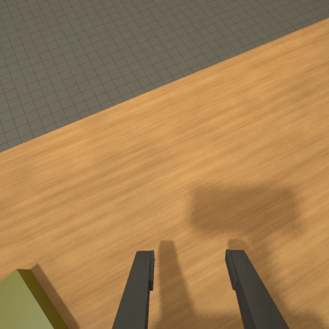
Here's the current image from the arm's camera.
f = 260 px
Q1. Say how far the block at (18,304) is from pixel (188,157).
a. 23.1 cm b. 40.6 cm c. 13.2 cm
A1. c

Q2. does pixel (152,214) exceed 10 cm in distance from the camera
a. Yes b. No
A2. a

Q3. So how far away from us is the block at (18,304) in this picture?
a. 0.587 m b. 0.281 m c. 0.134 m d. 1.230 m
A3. c

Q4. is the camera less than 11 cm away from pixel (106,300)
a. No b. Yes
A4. a

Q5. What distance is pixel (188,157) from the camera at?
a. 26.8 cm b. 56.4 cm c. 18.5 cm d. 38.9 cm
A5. c

